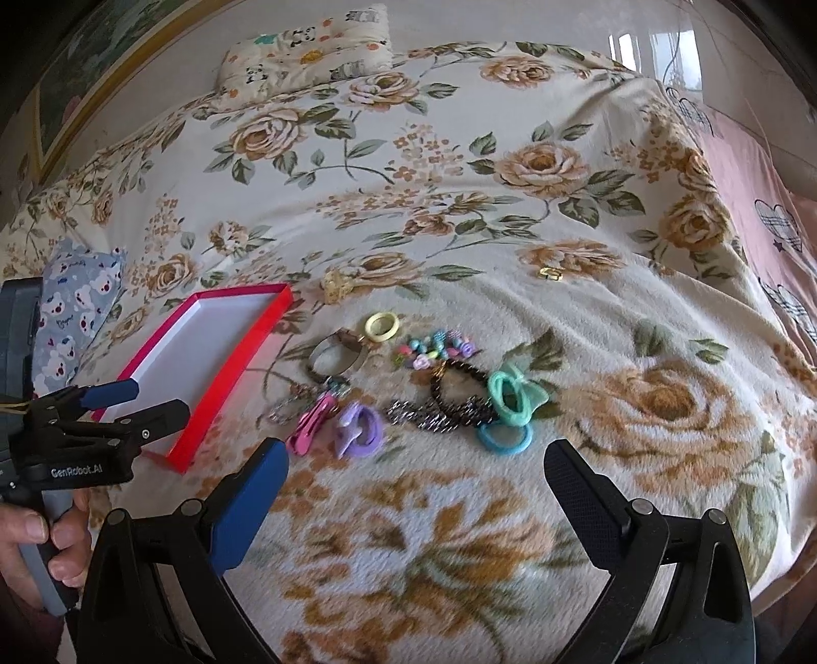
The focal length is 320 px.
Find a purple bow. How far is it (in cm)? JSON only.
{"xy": [356, 418], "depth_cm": 22.7}
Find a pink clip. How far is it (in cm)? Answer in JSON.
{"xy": [310, 423], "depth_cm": 23.2}
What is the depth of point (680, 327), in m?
0.24
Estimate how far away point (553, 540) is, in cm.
14.1
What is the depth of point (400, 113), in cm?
50.0
